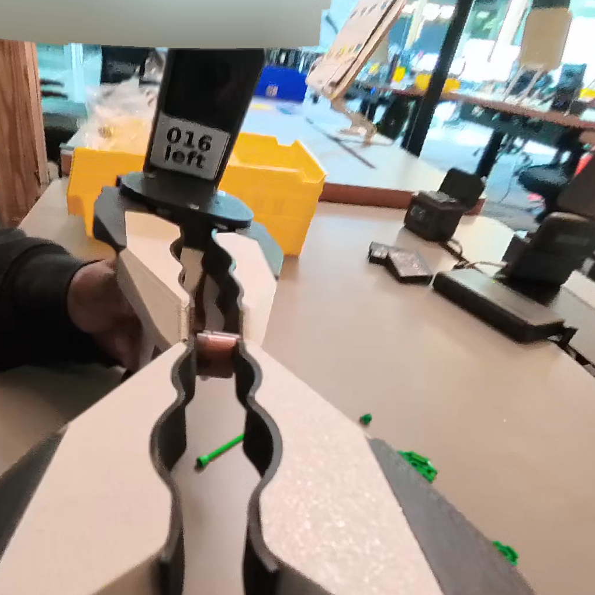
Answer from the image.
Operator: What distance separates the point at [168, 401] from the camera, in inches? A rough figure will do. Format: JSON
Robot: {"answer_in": 4}
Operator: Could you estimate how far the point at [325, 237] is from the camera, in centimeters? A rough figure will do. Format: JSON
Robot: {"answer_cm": 71}
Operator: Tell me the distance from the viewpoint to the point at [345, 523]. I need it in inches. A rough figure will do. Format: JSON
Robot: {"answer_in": 3}
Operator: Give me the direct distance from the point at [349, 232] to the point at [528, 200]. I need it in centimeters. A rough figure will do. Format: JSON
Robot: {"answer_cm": 418}
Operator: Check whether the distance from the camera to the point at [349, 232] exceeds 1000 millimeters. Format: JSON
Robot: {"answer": false}
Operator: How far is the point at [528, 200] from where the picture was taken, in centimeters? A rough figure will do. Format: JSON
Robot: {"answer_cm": 448}
